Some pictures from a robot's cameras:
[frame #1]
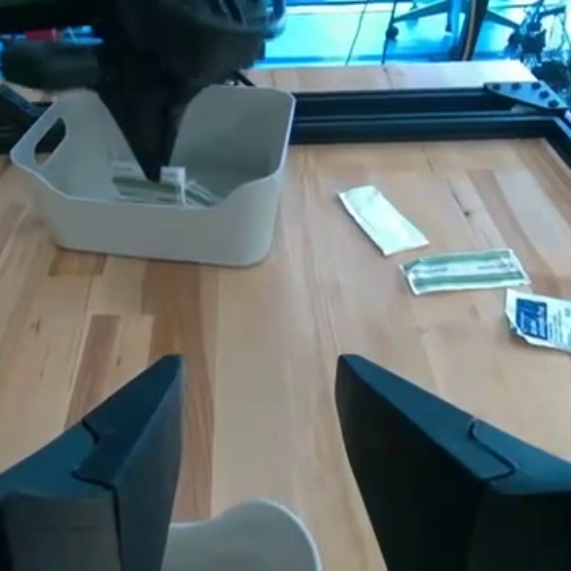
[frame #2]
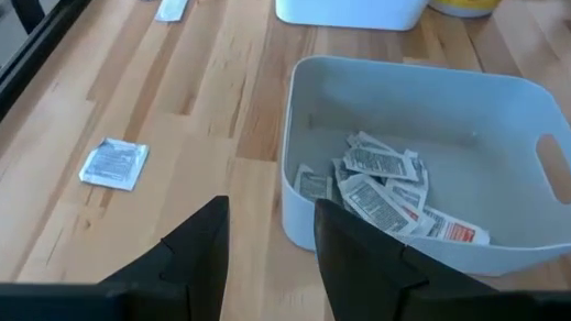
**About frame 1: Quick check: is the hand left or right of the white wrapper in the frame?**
Left

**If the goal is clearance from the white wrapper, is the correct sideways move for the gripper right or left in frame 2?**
Right

